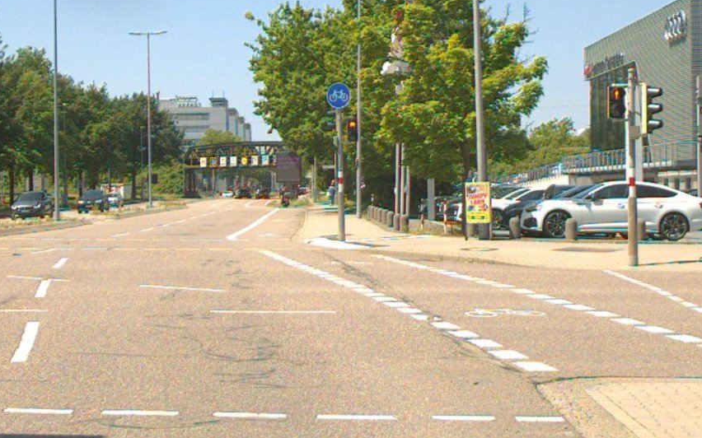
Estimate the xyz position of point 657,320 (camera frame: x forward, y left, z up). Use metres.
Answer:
(13.96, -3.20, -1.01)

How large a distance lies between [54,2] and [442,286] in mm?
35840

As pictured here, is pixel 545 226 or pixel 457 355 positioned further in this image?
pixel 545 226

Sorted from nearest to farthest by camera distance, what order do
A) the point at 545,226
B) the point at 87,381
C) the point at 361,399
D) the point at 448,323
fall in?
the point at 361,399
the point at 87,381
the point at 448,323
the point at 545,226

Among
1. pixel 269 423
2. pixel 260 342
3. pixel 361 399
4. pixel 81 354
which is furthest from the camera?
pixel 260 342

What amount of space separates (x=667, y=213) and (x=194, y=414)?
2557 centimetres

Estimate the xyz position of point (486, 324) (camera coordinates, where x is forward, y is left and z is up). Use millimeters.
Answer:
(13448, -1360, -1012)

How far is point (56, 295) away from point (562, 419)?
389 inches

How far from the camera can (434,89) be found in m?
34.3

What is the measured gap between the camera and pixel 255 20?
66.7m

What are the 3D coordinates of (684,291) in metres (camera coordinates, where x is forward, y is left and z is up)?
(17.28, -4.31, -0.89)

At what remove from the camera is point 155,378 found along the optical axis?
33.0 feet

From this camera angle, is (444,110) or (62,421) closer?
(62,421)

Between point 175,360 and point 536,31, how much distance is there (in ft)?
77.9

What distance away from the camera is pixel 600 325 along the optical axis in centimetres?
1339

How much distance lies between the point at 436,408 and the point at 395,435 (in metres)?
0.98

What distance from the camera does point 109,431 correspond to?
25.9 feet

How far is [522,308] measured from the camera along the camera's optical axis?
594 inches

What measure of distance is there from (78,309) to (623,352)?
6.43 meters

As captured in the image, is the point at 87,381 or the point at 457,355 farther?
the point at 457,355

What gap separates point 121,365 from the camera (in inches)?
422

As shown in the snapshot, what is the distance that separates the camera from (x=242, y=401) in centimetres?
891

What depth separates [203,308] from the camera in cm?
1525
